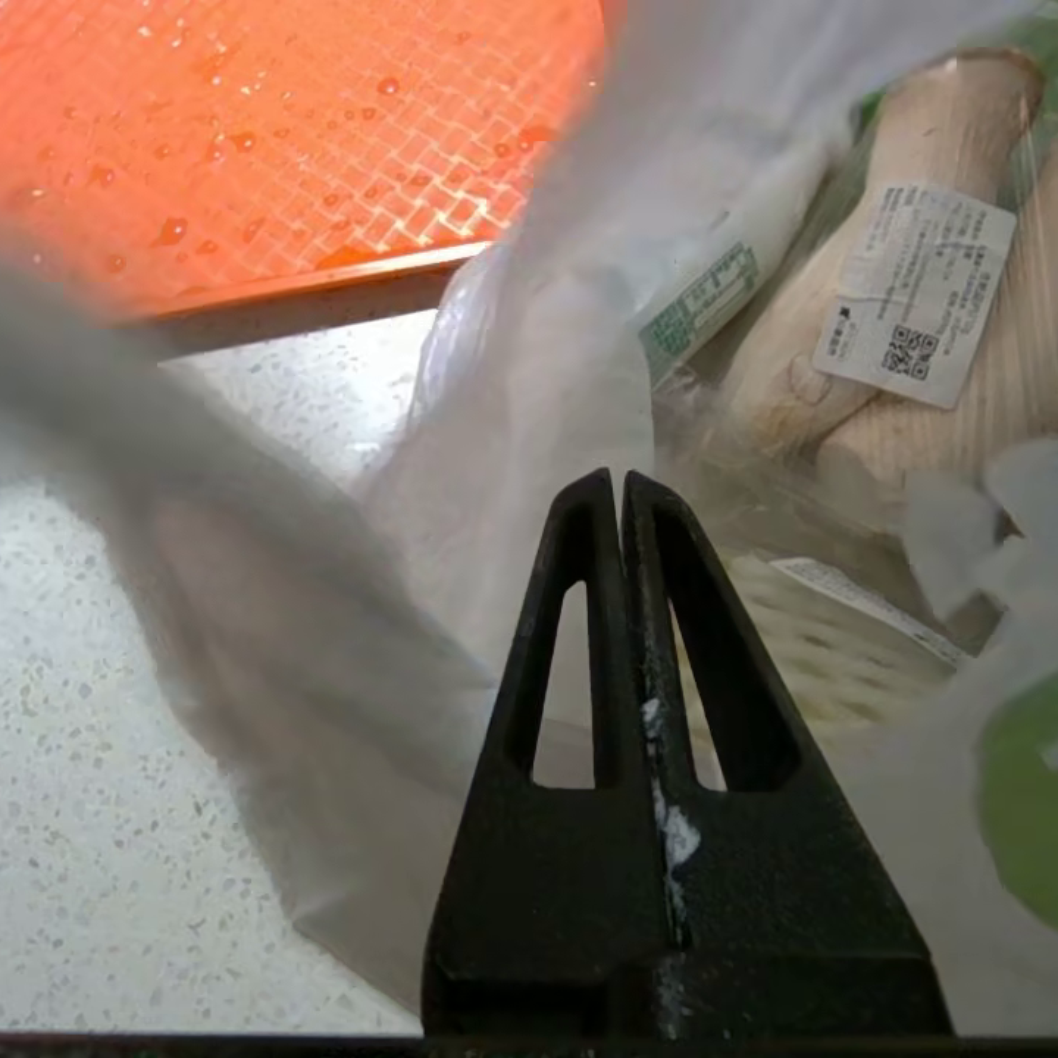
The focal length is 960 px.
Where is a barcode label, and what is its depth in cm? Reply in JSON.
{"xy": [922, 274], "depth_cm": 26.6}
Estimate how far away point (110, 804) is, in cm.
30.0
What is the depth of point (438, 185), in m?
0.348
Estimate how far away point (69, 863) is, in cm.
29.6
